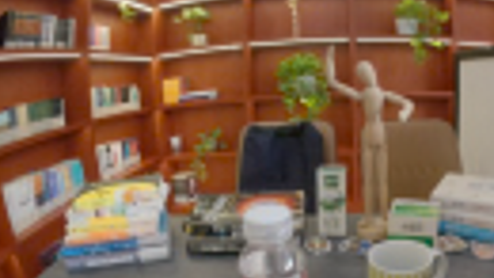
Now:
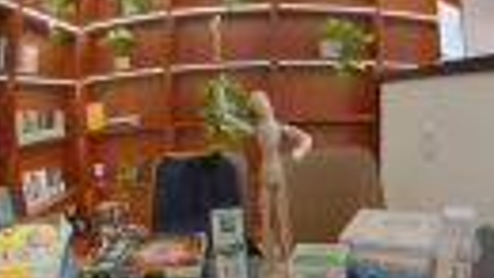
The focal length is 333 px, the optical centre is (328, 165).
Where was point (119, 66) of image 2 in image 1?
[196, 43]
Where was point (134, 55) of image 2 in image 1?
[211, 32]
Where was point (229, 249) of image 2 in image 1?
[332, 203]
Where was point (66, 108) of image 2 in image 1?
[142, 83]
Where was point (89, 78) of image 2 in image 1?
[165, 54]
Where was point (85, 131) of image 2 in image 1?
[161, 104]
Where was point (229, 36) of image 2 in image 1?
[307, 13]
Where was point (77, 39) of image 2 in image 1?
[151, 18]
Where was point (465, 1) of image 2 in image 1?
out of view
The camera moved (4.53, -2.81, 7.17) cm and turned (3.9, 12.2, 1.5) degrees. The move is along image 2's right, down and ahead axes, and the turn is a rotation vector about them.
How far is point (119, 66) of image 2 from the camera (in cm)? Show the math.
In image 1: (196, 43)
Lens distortion: too large to triangulate
Depth by eye ≈ 223.5 cm
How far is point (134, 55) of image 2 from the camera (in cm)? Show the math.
In image 1: (211, 32)
Lens distortion: too large to triangulate
Depth by eye ≈ 232.8 cm
